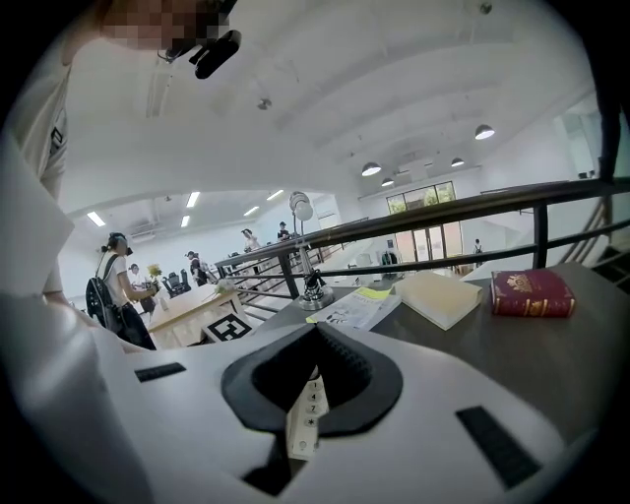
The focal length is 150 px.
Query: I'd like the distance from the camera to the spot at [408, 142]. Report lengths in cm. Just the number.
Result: 388
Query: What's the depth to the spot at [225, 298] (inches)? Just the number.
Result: 45
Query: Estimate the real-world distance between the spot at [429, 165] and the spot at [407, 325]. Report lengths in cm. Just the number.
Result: 682
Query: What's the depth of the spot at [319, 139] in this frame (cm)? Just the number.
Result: 349
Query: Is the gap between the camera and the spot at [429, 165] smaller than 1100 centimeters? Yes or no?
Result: yes
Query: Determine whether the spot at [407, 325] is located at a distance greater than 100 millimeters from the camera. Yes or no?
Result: yes
